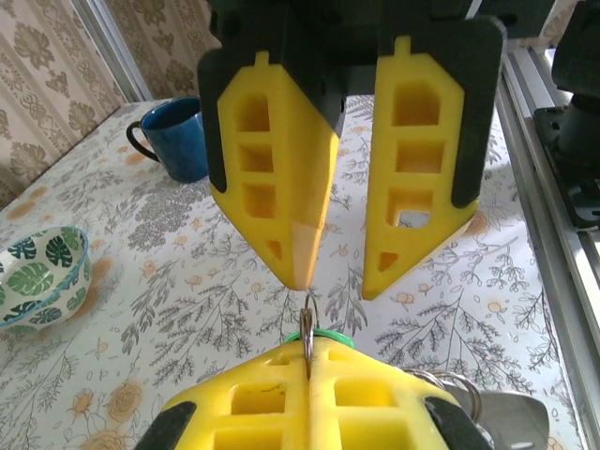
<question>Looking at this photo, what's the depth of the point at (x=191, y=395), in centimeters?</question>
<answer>6.7 cm</answer>
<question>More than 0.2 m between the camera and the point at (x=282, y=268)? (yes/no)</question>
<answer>no</answer>
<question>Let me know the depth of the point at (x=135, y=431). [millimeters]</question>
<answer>268 mm</answer>
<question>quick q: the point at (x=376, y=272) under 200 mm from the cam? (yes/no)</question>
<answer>yes</answer>
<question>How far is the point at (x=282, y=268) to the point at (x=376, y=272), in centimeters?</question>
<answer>2.7 cm</answer>
